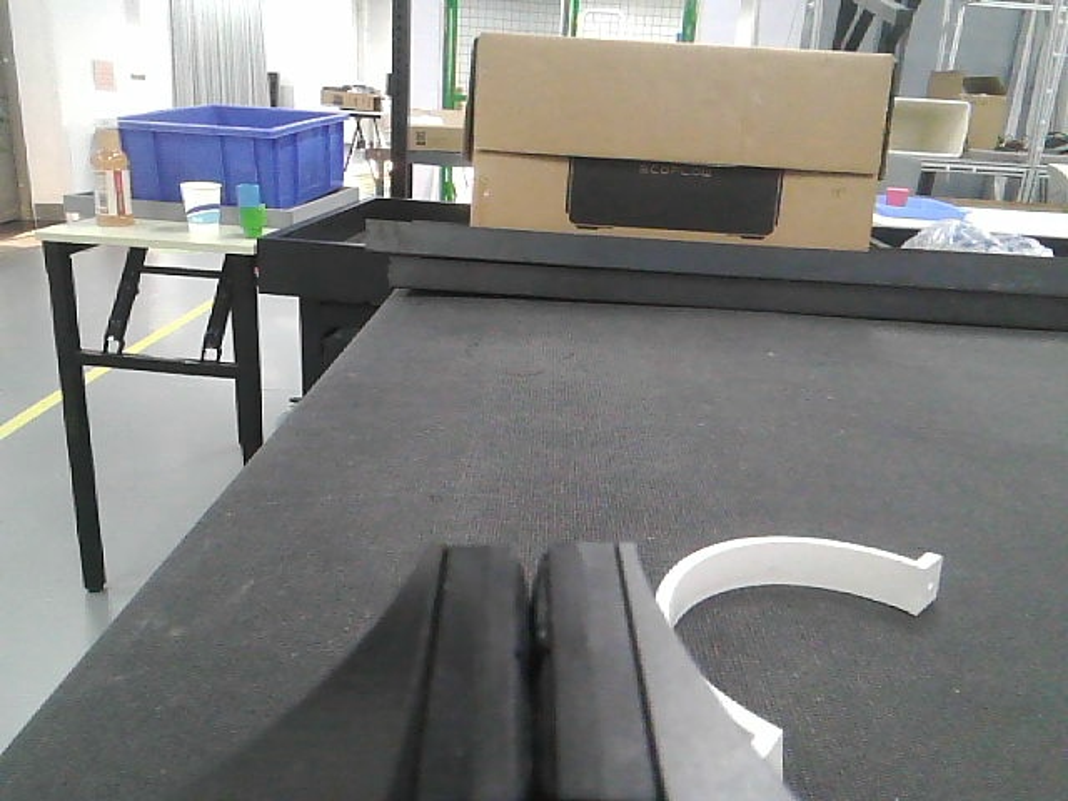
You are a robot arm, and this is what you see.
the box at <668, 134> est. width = 212 millimeters
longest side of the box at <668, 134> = 472 millimeters
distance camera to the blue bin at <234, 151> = 1508 millimeters
